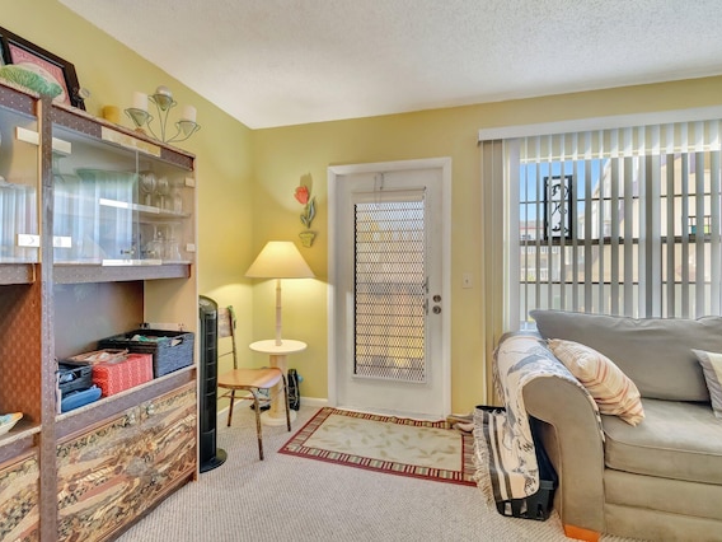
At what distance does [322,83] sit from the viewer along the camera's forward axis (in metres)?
2.46

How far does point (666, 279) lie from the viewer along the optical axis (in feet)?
7.93

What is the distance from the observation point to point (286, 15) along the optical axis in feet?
5.91

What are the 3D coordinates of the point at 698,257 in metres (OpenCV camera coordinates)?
(2.19, -0.09, 2.35)

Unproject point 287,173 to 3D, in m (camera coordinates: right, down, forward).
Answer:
(-0.63, -0.84, 3.15)

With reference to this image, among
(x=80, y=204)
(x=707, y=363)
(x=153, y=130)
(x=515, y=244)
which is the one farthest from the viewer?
(x=515, y=244)

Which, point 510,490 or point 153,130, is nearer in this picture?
point 510,490

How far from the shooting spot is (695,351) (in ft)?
6.52

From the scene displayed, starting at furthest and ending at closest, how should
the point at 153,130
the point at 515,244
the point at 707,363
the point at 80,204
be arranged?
the point at 515,244 > the point at 153,130 > the point at 707,363 > the point at 80,204

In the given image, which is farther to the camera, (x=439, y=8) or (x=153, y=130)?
(x=153, y=130)

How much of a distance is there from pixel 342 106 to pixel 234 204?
3.84 feet

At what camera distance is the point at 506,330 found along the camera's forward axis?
2691mm

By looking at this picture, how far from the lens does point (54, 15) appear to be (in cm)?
169

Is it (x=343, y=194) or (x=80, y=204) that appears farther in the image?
(x=343, y=194)

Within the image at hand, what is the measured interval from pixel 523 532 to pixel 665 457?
69 cm

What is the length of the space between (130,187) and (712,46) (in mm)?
3254

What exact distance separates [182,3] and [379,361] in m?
2.59

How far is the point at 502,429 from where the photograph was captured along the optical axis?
2.12 meters

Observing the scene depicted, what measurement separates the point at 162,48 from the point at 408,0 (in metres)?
1.42

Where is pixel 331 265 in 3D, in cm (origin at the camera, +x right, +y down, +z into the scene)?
(-25, -5, 302)

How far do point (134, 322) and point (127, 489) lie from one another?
0.86 m

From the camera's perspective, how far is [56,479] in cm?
133

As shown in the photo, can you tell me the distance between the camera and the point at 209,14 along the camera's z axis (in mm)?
1796
